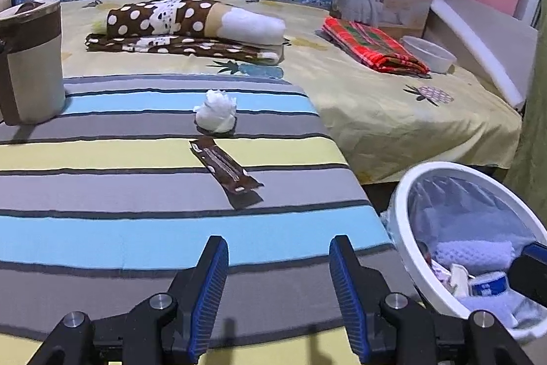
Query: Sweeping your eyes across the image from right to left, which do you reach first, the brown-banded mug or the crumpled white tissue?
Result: The crumpled white tissue.
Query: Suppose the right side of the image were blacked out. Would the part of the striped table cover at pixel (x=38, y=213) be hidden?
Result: No.
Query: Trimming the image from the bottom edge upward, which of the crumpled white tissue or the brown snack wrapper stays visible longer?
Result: The crumpled white tissue.
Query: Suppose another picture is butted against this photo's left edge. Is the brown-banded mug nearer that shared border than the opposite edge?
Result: Yes.
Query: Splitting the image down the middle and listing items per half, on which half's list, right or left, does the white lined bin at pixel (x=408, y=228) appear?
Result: Right.
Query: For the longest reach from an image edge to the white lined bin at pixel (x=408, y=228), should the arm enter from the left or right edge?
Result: Left.
